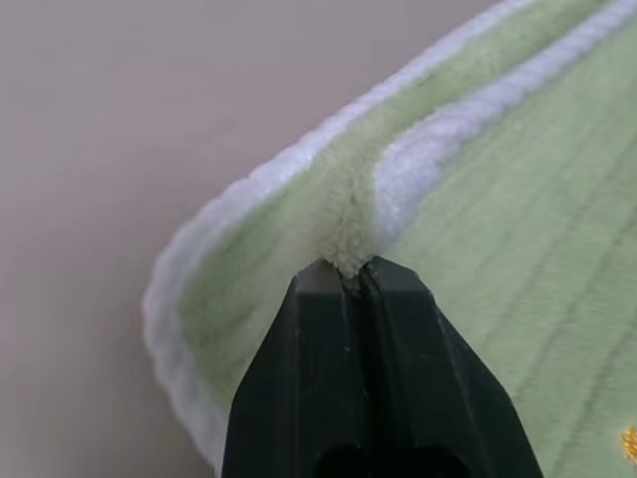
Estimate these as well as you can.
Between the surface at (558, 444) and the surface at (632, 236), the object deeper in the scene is the surface at (632, 236).
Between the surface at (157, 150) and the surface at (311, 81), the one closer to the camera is the surface at (157, 150).
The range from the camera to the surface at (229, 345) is 11.2 cm.
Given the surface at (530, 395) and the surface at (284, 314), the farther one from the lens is the surface at (530, 395).
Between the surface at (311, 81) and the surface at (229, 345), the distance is 10.6 cm.
